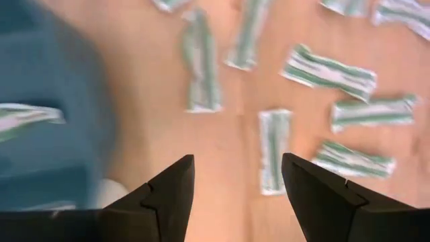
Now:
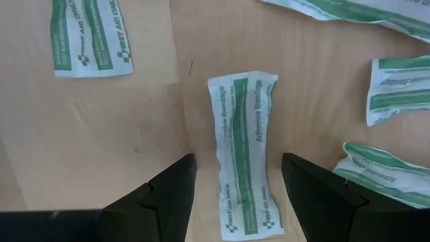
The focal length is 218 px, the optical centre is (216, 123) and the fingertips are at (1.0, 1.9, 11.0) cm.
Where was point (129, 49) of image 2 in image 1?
[221, 99]
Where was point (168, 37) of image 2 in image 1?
[240, 94]
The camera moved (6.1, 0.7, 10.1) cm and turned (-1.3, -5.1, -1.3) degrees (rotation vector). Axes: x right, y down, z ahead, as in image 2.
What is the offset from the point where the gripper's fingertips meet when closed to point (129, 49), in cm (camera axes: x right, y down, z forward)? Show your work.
In image 1: (221, 99)
Lens distortion: small
With the camera's turn undone = (221, 99) rotated by (1.3, 5.1, 1.3) degrees = (241, 94)
Disparity in x = 241 - 129 = 112 px
Pixels from centre = 241 - 216 = 25 px
Depth = (focal length × move right - pixels from centre × move ahead) / disparity = (218 × 6.1 - 25 × 10.1) / 112 = (1329.8 - 252.5) / 112 = 1077.3 / 112 = 9.6 cm
Right of the camera = (x - centre x) × depth / focal length = (129 - 216) × 9.6 / 218 = -3.8 cm
Down from the camera = (y - centre y) × depth / focal length = (49 - 123) × 9.6 / 218 = -3.3 cm
From the fingertips = (right, down, depth) - fingertips = (-3.8, -3.3, 9.6) - (1.0, 1.9, 11.0) = (-4.8, -5.2, -1.4) cm
If I closed now, would that point be between the fingertips? no
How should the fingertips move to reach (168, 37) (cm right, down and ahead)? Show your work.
In image 1: (240, 94)
Lens distortion: small
With the camera's turn undone = (240, 94) rotated by (1.3, 5.1, 1.3) degrees = (261, 89)
Disparity in x = 261 - 168 = 93 px
Pixels from centre = 261 - 216 = 45 px
Depth = (focal length × move right - pixels from centre × move ahead) / disparity = (218 × 6.1 - 45 × 10.1) / 93 = (1329.8 - 454.5) / 93 = 875.3 / 93 = 9.4 cm
Right of the camera = (x - centre x) × depth / focal length = (168 - 216) × 9.4 / 218 = -2.1 cm
Down from the camera = (y - centre y) × depth / focal length = (37 - 123) × 9.4 / 218 = -3.7 cm
From the fingertips = (right, down, depth) - fingertips = (-2.1, -3.7, 9.4) - (1.0, 1.9, 11.0) = (-3.1, -5.6, -1.6) cm
If I closed now, would that point be between the fingertips? no
